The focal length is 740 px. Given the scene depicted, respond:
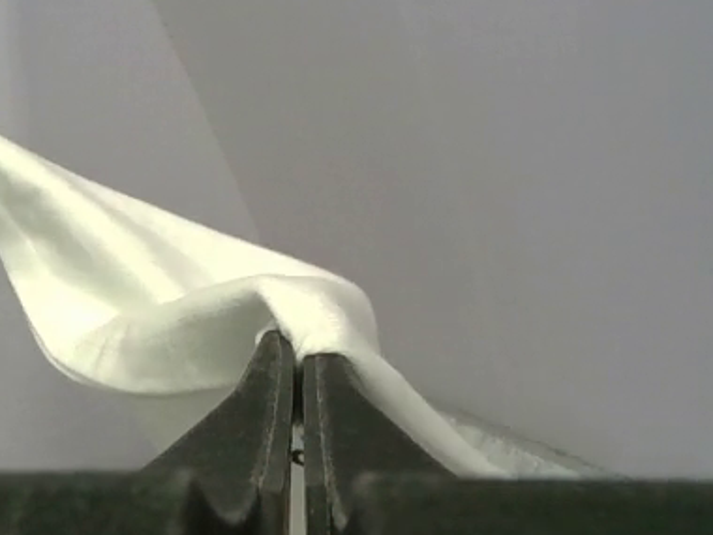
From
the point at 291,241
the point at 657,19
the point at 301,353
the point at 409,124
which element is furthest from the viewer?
the point at 291,241

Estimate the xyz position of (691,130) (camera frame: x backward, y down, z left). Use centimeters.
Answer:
(-52.1, -9.5, -23.1)

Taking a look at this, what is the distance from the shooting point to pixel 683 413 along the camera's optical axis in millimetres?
677

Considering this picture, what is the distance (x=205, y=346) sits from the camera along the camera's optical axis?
17.9cm

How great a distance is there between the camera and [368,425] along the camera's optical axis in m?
0.096

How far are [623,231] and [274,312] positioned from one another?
51.8cm

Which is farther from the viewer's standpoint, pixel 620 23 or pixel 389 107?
pixel 389 107

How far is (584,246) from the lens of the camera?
2.126 ft

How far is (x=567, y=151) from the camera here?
0.603 m

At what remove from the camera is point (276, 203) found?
3.182 feet

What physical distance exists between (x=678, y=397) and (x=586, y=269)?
14.0cm

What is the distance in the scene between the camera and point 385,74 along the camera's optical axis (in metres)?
0.696

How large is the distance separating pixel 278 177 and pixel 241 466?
86.3 cm

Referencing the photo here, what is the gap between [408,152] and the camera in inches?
29.05

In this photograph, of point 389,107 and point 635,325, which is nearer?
point 635,325

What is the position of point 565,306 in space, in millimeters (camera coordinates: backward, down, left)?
(-707, 37, -195)

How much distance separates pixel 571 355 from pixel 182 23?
586mm

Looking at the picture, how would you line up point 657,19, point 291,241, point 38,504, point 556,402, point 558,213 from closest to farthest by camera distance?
point 38,504
point 657,19
point 558,213
point 556,402
point 291,241

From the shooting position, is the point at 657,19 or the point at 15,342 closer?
the point at 657,19

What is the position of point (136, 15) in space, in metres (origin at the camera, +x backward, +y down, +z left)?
(-0.861, -0.302, 0.265)

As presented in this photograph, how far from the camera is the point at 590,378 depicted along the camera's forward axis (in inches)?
29.04

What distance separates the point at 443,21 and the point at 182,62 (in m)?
0.436

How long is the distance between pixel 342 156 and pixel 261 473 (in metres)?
0.751
